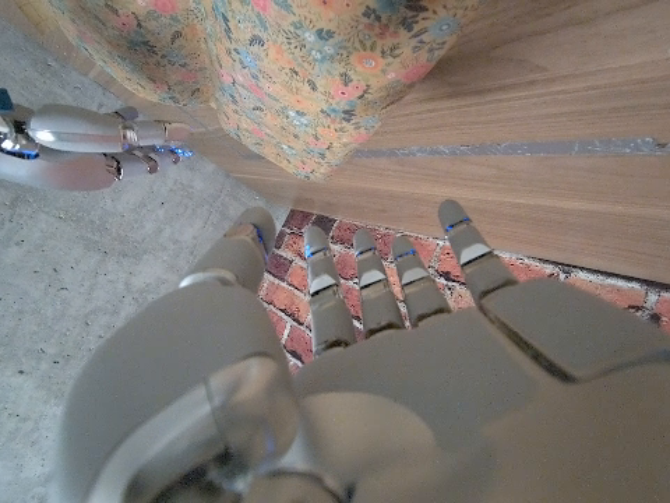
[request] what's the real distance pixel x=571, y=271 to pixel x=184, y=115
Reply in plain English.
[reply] Pixel x=184, y=115 lies at a distance from pixel x=571, y=271 of about 0.714 meters.
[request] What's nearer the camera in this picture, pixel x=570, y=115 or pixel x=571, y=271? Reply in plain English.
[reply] Looking at pixel x=570, y=115 and pixel x=571, y=271, the camera sits closer to pixel x=570, y=115.
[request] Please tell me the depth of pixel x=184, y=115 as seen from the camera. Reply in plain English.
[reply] Pixel x=184, y=115 has a depth from the camera of 0.614 meters.
